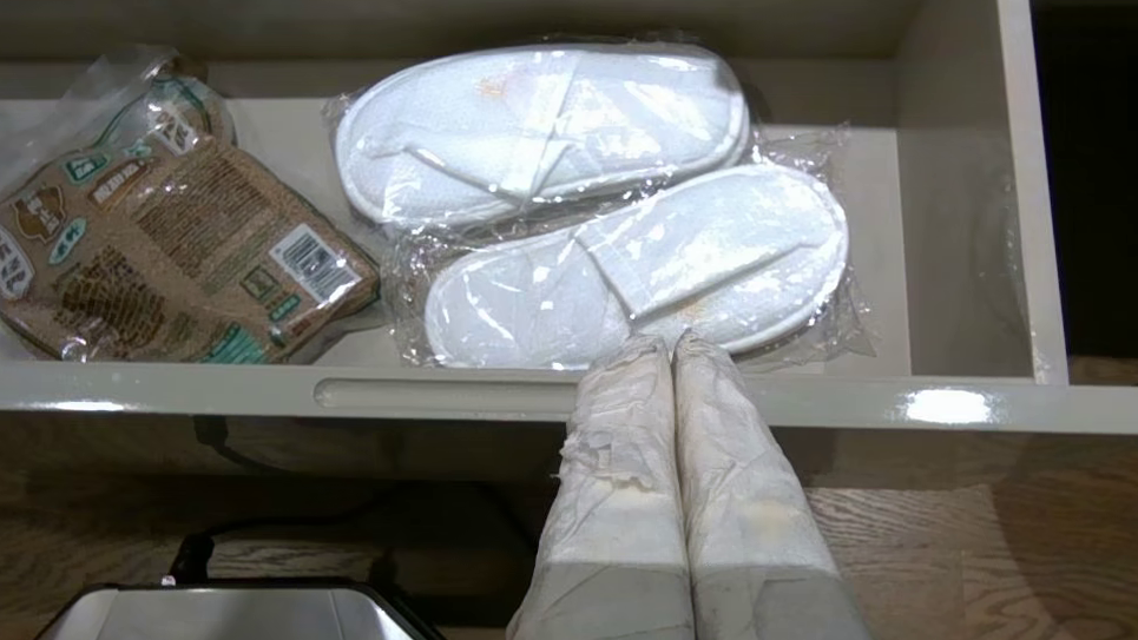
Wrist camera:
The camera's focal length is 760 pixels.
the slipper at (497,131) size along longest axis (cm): 26.5
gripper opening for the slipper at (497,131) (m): 0.106
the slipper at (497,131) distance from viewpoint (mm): 483
